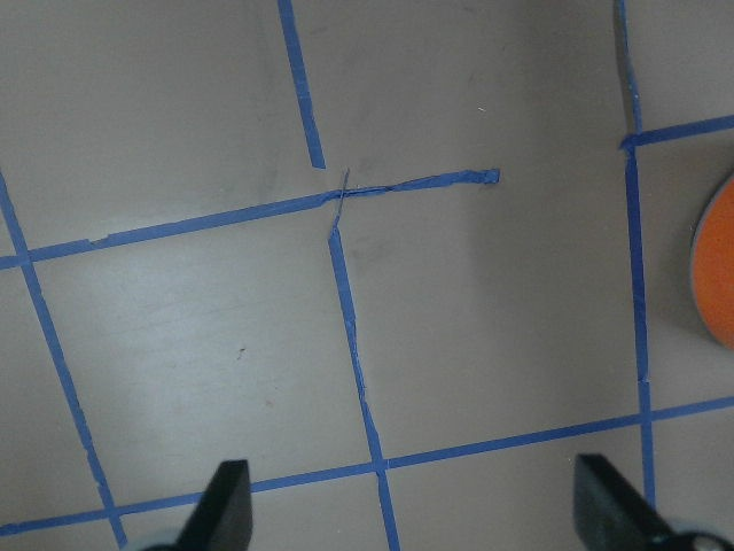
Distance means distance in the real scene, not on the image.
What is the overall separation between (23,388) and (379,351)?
0.990 ft

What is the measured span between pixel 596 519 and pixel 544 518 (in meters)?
0.403

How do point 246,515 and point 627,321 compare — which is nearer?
point 246,515

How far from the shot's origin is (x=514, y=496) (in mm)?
479

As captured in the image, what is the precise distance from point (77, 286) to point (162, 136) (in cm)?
14.1

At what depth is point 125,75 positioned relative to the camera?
1.288 feet

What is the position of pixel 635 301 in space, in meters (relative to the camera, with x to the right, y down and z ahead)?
(0.221, 0.020, 0.439)

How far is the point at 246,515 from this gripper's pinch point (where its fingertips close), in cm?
4.9

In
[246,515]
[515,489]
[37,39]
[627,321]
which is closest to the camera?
[246,515]

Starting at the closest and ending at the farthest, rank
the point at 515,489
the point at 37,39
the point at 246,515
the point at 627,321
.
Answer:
the point at 246,515 < the point at 37,39 < the point at 627,321 < the point at 515,489

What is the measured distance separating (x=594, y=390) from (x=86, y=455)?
17.48 inches

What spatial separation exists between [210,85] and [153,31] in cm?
5.4

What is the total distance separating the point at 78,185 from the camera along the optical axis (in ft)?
1.346

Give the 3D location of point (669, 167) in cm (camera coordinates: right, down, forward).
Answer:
(23.4, -8.6, 41.5)

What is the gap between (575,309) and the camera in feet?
1.443

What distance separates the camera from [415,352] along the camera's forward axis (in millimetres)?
446

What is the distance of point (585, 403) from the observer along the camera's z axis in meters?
0.460

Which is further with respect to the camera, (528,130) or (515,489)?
(515,489)

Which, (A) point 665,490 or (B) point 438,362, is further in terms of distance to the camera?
(A) point 665,490

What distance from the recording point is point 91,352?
0.441m

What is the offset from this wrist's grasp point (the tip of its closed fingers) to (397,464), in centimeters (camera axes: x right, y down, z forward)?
(1.3, 10.7, 30.9)

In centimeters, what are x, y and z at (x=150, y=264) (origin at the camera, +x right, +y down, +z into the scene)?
(-17.4, -1.0, 42.5)

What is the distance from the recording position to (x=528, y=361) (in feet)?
1.475

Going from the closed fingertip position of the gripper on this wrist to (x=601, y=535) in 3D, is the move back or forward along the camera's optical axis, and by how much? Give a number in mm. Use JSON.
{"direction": "back", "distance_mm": 32}

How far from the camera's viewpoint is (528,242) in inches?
16.78

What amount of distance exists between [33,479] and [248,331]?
239 mm

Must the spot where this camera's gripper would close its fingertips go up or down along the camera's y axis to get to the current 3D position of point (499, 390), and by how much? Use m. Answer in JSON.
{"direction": "down", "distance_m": 0.039}
